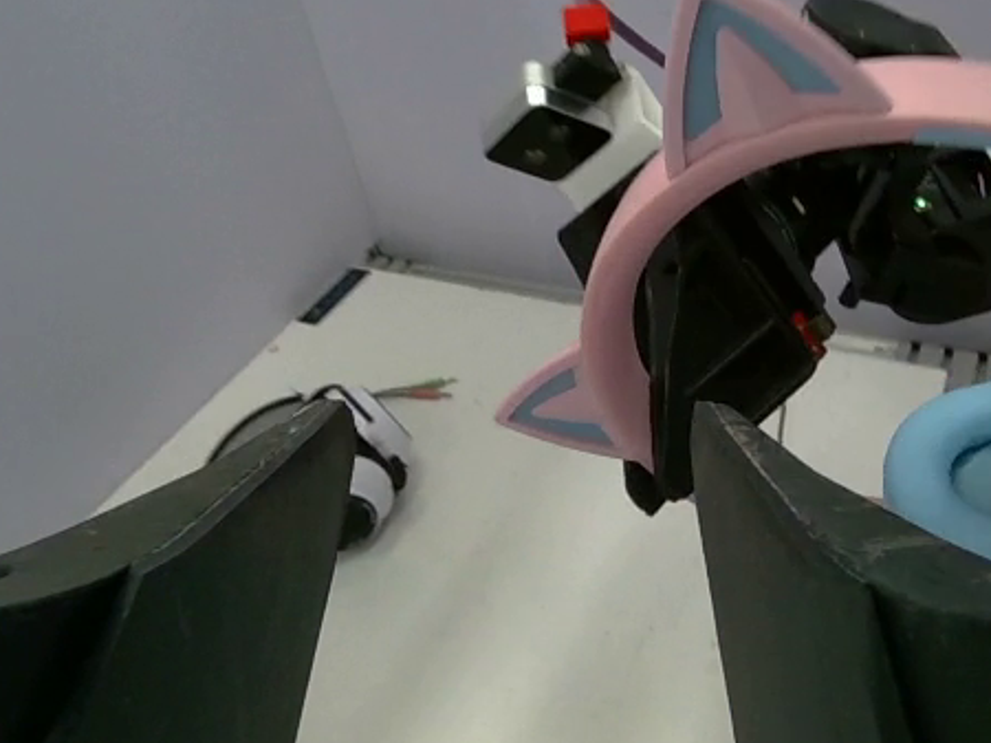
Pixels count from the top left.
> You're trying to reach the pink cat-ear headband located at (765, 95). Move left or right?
Right.
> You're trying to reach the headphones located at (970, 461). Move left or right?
Right.
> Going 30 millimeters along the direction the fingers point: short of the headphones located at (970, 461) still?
Yes.
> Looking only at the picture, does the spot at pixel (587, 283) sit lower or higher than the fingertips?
Higher.
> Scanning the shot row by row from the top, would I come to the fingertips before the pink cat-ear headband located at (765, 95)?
No.
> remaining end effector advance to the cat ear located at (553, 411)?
8 centimeters.
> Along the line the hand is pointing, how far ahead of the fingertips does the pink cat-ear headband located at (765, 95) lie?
9 centimeters.
